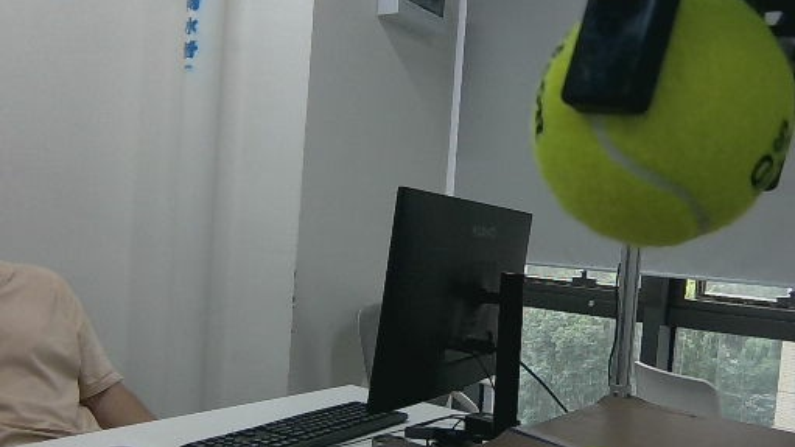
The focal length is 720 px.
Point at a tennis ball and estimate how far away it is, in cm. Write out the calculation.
Position in the image: (658, 178)
Endpoints: (540, 171), (791, 69)
Apparent size = sqrt((791 - 540)^2 + (171 - 69)^2) = 271 px
Actual size: about 7.2 cm
Distance = focal length * actual size / apparent size = 720 * 7.2 / 271 = 19.1 cm
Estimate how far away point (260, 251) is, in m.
2.265
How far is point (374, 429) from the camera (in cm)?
136.9
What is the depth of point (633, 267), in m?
1.391
